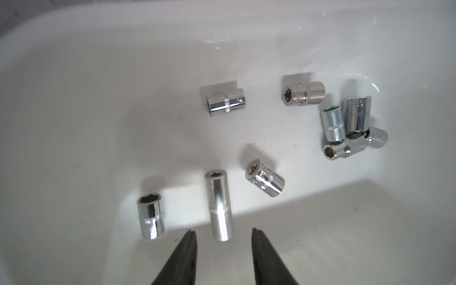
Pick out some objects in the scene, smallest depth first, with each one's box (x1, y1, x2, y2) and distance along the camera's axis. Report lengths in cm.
long silver socket: [206, 88, 246, 117], 10.4 cm
long silver socket: [282, 81, 325, 106], 11.0 cm
long silver socket: [137, 193, 164, 240], 11.1 cm
long silver socket: [205, 170, 233, 241], 11.3 cm
long silver socket: [245, 159, 285, 197], 11.4 cm
long silver socket: [343, 96, 372, 132], 11.9 cm
long silver socket: [321, 106, 346, 142], 12.1 cm
long silver socket: [323, 133, 367, 160], 12.5 cm
long silver socket: [364, 126, 388, 149], 12.6 cm

